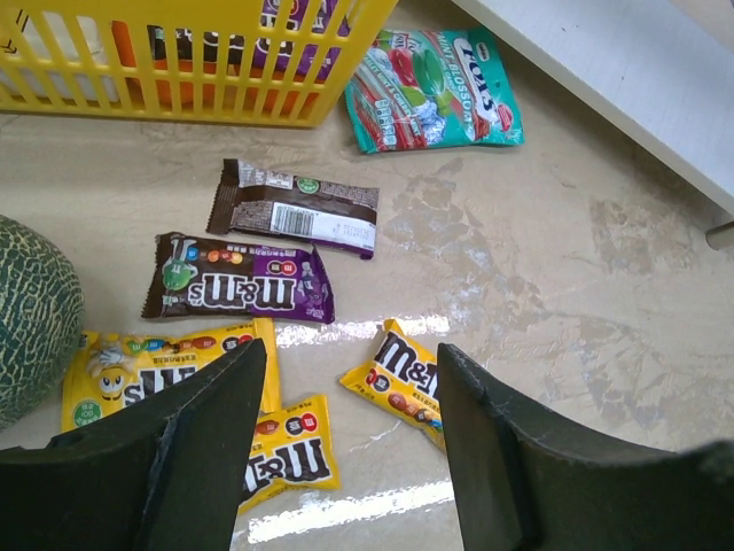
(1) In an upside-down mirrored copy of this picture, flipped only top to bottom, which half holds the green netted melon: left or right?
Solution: left
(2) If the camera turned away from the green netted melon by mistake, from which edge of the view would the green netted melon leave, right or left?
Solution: left
